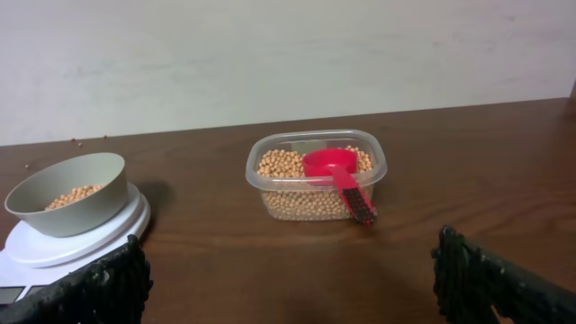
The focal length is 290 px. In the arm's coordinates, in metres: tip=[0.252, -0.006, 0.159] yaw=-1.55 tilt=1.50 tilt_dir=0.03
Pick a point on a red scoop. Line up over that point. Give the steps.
Red scoop: pixel (338, 169)
Going straight down, the gripper lands: below the image
Error right in the image ≈ 0.046 m
Error up in the image ≈ 0.202 m
Image right, in the arm's axes = (cos(yaw), sin(yaw)) = (cos(-1.55), sin(-1.55)) = (0.021, -1.000)
Image up, in the arm's axes = (-sin(yaw), cos(yaw)) = (1.000, 0.021)
Move = error right · image right + error up · image up = 0.046 · (0.021, -1.000) + 0.202 · (1.000, 0.021) = (0.203, -0.042) m
Goal = tip + move = (0.252, -0.006) + (0.203, -0.042) = (0.455, -0.048) m
Length of the move = √(0.203² + (-0.042)²) = 0.207 m
Lined up to begin with (within 0.02 m)? 0.207 ≥ 0.02, so no
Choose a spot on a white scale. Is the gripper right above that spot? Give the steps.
White scale: pixel (40, 256)
Going straight down, the gripper lands: below the image
Error right in the image ≈ -0.268 m
Error up in the image ≈ 0.147 m
Image right, in the arm's axes = (cos(yaw), sin(yaw)) = (cos(-1.55), sin(-1.55)) = (0.021, -1.000)
Image up, in the arm's axes = (-sin(yaw), cos(yaw)) = (1.000, 0.021)
Move = error right · image right + error up · image up = -0.268 · (0.021, -1.000) + 0.147 · (1.000, 0.021) = (0.141, 0.271) m
Goal = tip + move = (0.252, -0.006) + (0.141, 0.271) = (0.393, 0.265) m
Length of the move = √(0.141² + 0.271²) = 0.305 m
Lined up (within 0.02 m)? 0.305 ≥ 0.02, so no
